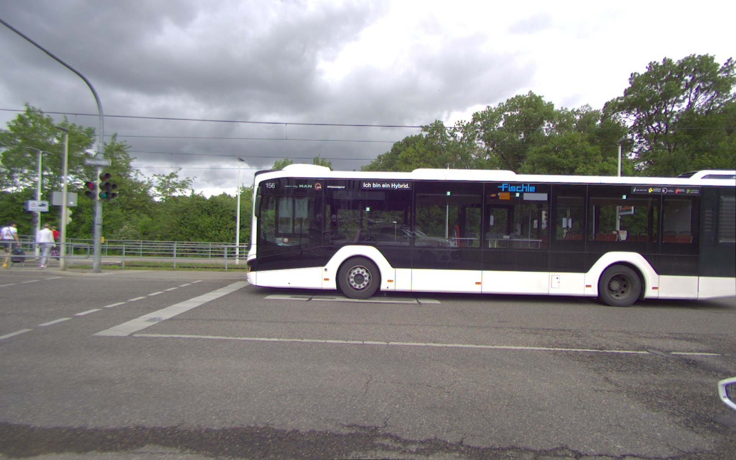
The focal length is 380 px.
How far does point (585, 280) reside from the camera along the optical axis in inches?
340

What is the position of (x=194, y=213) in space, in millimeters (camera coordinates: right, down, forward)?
(-13314, -1388, 28414)

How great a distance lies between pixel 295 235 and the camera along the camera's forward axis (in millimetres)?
8727

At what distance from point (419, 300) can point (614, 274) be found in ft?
15.4

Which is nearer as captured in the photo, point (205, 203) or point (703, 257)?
point (703, 257)

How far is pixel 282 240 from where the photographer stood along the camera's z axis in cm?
883

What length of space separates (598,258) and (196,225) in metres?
27.2

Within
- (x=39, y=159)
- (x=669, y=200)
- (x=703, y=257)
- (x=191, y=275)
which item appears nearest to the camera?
(x=703, y=257)

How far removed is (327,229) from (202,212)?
21.4 metres

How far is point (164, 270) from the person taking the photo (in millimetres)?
13434

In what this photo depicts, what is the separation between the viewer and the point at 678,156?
156 ft

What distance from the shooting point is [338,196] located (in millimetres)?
8644

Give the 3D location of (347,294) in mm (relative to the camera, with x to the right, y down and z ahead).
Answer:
(-538, 1378, 8825)

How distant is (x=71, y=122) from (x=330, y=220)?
118ft

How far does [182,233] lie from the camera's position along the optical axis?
2903cm

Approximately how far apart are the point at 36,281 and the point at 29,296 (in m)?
2.88

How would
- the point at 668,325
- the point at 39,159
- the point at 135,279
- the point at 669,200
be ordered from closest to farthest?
the point at 668,325 → the point at 669,200 → the point at 135,279 → the point at 39,159

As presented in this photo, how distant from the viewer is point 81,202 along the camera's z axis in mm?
28463

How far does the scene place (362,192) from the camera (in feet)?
28.6

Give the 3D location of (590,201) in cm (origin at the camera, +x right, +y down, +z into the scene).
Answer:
(618, -84, 1065)

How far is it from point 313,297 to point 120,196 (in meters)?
29.8

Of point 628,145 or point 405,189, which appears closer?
point 405,189

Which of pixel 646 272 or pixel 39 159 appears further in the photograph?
pixel 39 159
